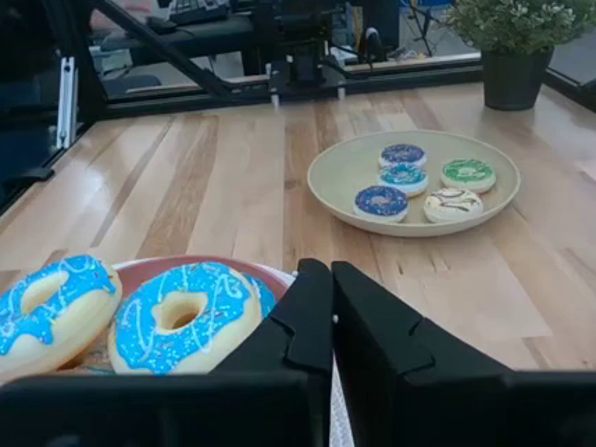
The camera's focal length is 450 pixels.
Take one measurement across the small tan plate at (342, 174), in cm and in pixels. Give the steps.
Real size ≈ 19.2 cm
Edges: (309, 183), (518, 183)
Size in the image = 518 - 309 = 209 px
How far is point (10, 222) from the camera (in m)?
0.489
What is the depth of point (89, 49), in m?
0.715
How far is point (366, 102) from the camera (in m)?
0.700
